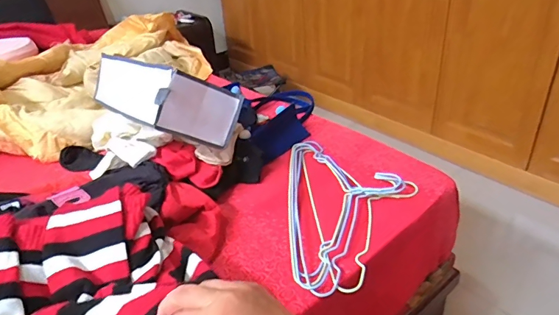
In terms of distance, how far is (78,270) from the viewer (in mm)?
581

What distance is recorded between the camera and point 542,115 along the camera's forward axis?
1.552 m

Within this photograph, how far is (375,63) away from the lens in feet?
6.308

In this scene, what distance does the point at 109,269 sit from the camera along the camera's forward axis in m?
0.588

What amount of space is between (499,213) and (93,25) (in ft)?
7.172

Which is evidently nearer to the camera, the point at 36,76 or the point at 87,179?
the point at 87,179

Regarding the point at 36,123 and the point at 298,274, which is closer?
the point at 298,274

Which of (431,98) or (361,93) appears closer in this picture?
(431,98)

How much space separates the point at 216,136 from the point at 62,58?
2.992 feet

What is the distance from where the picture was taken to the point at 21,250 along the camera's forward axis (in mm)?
586

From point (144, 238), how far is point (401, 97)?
60.10 inches

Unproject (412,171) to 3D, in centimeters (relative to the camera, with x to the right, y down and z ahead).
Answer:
(28.6, 2.9, 89.2)

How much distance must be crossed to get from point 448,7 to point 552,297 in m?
1.084

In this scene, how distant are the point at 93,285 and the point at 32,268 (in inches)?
3.51

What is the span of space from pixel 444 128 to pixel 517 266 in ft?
2.078

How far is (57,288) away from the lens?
1.852 ft

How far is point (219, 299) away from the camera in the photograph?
0.348 metres

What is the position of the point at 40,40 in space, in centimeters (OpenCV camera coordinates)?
(-105.8, -51.7, 184.8)

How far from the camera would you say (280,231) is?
0.761 metres

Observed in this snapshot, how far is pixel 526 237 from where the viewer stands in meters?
1.444

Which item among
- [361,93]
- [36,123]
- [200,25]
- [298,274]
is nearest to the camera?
[298,274]

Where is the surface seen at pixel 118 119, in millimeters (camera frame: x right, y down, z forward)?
(-335, -79, 869)

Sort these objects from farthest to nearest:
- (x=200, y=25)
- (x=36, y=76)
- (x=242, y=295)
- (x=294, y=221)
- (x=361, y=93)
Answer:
(x=200, y=25), (x=361, y=93), (x=36, y=76), (x=294, y=221), (x=242, y=295)
